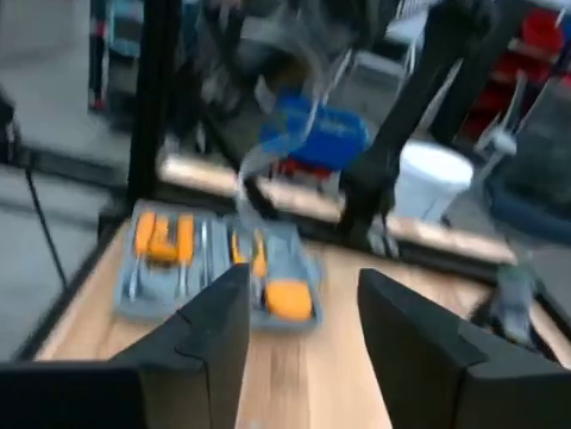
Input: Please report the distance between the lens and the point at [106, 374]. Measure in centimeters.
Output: Approximately 3.4 cm.
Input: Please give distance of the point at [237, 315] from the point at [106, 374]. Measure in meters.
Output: I get 0.047 m.
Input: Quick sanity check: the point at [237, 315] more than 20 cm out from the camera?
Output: no
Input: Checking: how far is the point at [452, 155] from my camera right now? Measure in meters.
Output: Roughly 1.931 m.
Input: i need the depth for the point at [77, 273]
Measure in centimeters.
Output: About 45.1 cm from the camera.
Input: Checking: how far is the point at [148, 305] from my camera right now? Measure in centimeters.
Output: The depth is 41.4 cm.
